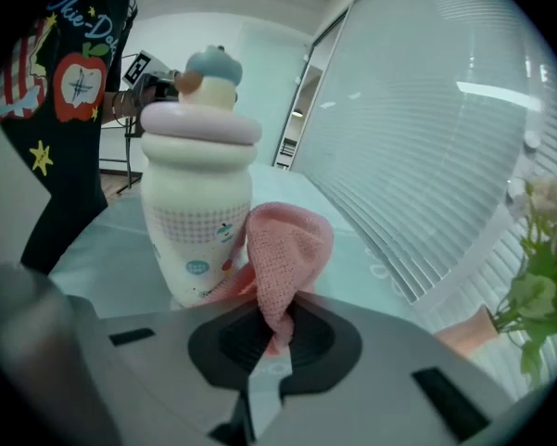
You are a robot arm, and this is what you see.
Input: Is the point at 228,303 at less than 140 mm from the camera? (Y/N)
Output: Y
Input: Check: the point at 263,136 nearer than 1000 mm to camera? (Y/N)
Output: N
Input: The point at 385,167 closer than the point at 357,272? (Y/N)
Output: N
